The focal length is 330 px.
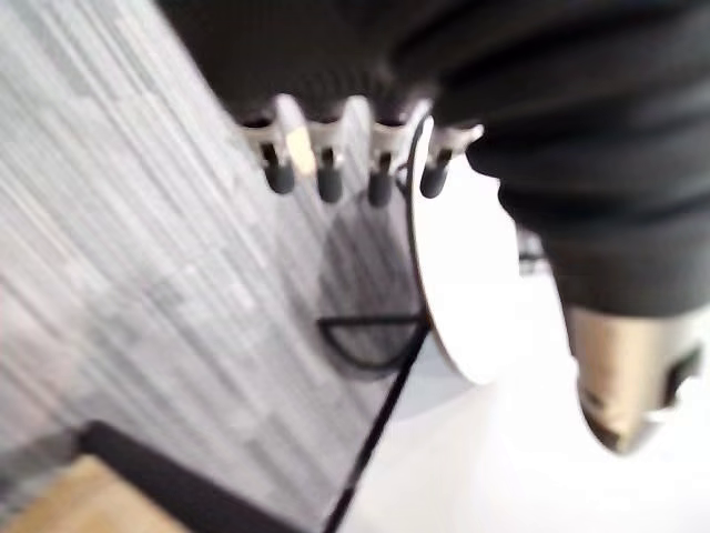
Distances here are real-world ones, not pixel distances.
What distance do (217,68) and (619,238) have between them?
0.113 metres

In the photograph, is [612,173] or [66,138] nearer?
[612,173]

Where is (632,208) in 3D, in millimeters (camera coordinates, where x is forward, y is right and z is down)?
(90, 72, -18)

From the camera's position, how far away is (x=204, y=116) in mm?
866

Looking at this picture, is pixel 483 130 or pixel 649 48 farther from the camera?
pixel 483 130

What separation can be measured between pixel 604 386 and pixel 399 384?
1383 mm

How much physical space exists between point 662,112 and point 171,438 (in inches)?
43.38

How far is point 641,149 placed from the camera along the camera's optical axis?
7.4cm

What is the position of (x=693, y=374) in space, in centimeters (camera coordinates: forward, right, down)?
(16.0, 15.8, 4.7)

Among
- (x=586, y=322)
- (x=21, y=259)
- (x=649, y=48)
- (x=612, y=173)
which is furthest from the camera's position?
(x=21, y=259)

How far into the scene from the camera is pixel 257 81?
0.077 meters

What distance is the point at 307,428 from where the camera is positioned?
123.4cm

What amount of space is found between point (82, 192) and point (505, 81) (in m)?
0.896

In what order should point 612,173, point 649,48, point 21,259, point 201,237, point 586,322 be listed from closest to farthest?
point 649,48, point 612,173, point 586,322, point 21,259, point 201,237

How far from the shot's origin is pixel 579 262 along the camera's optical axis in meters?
0.114

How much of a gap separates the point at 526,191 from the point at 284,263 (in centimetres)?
103.6

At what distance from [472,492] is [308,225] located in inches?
39.81

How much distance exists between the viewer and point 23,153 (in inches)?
24.87

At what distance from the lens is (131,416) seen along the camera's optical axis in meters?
0.811

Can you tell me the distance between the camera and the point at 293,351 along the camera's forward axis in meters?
1.150

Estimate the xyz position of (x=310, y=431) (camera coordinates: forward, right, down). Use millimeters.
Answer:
(1240, -200, 570)

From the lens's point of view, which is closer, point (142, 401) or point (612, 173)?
point (612, 173)

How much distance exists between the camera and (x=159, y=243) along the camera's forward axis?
818 mm
